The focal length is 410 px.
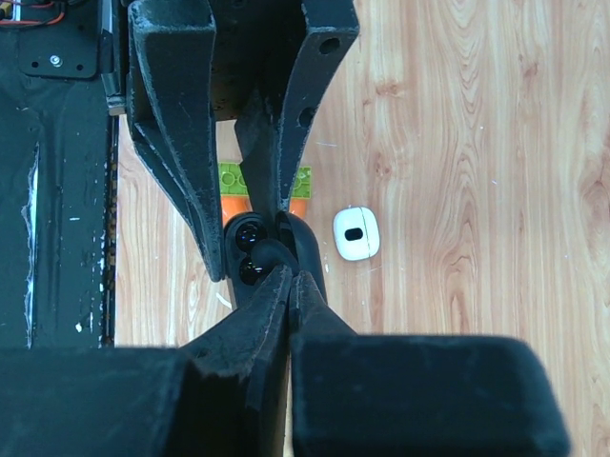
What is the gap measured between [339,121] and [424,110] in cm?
10.0

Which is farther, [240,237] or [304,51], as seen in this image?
[240,237]

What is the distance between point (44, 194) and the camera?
0.393 metres

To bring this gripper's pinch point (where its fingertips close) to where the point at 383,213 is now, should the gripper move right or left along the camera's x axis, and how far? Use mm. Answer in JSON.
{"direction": "right", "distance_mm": 91}

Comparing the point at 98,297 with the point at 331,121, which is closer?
the point at 98,297

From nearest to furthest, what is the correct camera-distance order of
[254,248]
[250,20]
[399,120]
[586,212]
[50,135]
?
[250,20]
[254,248]
[50,135]
[399,120]
[586,212]

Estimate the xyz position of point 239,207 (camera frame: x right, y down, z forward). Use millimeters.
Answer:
(-65, -21, 411)

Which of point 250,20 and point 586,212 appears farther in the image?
point 586,212

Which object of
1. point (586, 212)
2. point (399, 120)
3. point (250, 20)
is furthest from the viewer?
point (586, 212)

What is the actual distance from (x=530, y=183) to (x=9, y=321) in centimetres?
56.8

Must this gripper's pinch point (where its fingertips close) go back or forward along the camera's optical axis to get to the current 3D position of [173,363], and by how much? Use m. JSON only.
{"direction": "back", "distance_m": 0.115}

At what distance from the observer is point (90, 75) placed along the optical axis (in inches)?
15.67

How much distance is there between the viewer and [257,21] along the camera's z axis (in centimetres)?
13.4

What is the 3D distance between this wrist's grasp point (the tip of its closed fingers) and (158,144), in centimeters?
8.4

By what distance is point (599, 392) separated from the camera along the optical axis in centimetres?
47.7

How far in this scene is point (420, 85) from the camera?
46.1cm

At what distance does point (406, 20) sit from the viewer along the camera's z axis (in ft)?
1.517

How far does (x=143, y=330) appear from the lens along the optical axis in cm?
40.3

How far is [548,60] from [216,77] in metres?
0.487

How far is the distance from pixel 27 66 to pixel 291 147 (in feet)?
1.199

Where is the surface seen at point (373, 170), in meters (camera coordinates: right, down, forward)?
(0.074, -0.063, 0.447)

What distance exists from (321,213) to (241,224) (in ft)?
0.861

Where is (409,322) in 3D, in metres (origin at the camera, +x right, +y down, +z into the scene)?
(0.114, 0.102, 0.445)

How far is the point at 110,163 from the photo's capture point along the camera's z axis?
40.6 centimetres

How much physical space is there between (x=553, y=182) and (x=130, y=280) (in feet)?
1.595

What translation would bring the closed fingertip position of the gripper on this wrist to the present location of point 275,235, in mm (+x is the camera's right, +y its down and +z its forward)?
(-8, -14, 32)

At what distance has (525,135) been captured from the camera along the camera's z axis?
478 millimetres
